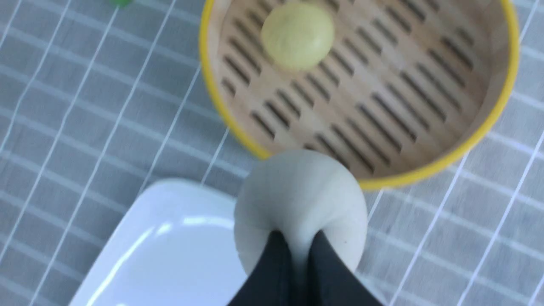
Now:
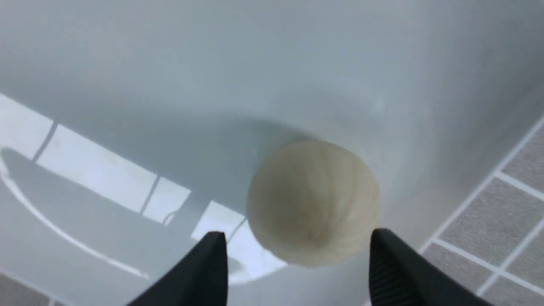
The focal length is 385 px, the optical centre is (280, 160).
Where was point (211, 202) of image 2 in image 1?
out of view
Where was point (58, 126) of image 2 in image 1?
out of view
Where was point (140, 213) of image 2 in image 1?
out of view
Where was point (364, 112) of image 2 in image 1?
out of view
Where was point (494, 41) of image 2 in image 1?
out of view
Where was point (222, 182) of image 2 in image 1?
out of view
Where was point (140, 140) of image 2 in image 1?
out of view
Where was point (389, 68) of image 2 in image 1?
out of view
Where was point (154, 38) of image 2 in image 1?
out of view
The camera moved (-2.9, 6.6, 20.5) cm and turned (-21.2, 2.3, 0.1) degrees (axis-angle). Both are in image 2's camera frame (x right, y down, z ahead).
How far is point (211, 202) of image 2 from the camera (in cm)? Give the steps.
Same point in image 1: out of view, so can't triangulate
Estimated depth ~ 18.4 cm
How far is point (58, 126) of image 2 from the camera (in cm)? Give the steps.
Same point in image 1: out of view, so can't triangulate
Estimated depth ~ 17.8 cm
